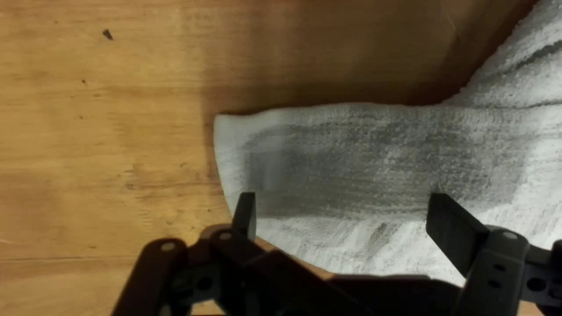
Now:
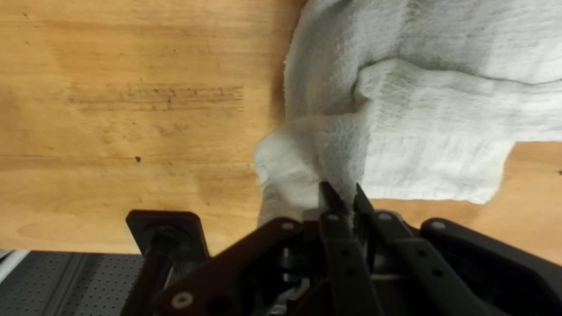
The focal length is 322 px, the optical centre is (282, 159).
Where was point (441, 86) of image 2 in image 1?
out of view
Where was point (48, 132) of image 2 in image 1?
[93, 228]
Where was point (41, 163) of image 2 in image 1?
[77, 266]
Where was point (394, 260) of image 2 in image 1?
on the gripper
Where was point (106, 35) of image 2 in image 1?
[190, 101]
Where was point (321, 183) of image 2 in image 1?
moved
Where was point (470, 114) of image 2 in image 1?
out of view
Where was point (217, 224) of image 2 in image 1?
out of view
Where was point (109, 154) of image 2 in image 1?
hidden
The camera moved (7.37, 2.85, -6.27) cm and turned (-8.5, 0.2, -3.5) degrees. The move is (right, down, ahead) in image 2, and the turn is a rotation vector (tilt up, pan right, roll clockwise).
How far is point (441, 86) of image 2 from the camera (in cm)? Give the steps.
Same point in image 1: out of view, so can't triangulate
Depth by eye ≈ 21.2 cm
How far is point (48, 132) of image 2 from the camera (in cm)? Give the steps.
Same point in image 1: (93, 228)
Lens distortion: small
Corrected for the turn = (93, 228) rotated by (8.5, -0.2, 3.5) degrees = (92, 168)
Disparity in x = 92 - 48 = 44 px
Pixels from centre = 92 - 282 = -190 px
Depth = (focal length * move right - pixels from centre * move ahead) / disparity = (322 * 7.37 - (-190) * (-6.27)) / 44 = (2373.14 - 1191.3) / 44 = 1181.84 / 44 = 26.9 cm
